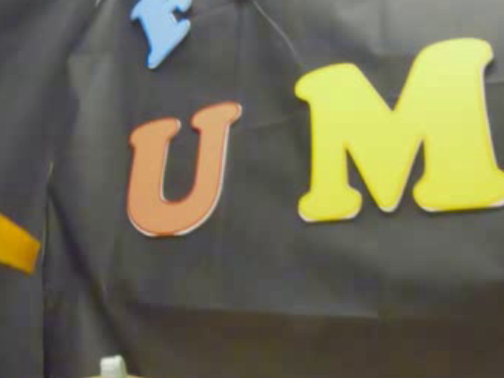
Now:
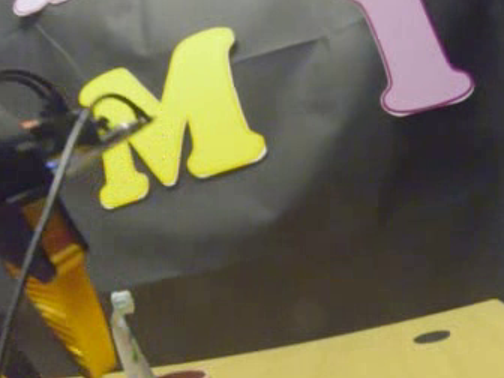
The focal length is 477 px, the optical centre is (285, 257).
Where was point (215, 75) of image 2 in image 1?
[464, 94]
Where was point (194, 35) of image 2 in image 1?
[443, 42]
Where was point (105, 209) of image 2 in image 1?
[303, 220]
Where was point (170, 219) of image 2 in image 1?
[377, 249]
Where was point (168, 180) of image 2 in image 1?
[386, 204]
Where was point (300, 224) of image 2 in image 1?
out of view
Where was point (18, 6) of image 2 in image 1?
out of view
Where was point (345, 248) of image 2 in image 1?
out of view
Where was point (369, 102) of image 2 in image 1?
out of view
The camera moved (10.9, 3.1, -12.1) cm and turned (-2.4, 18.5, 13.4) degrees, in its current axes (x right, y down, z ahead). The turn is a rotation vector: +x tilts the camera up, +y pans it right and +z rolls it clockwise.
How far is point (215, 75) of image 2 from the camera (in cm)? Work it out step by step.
Match in image 1: (464, 94)
Lens distortion: too large to triangulate
Estimated depth ≈ 79.2 cm
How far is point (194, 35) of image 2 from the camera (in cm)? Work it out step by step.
Match in image 1: (443, 42)
Lens distortion: too large to triangulate
Estimated depth ≈ 80.6 cm
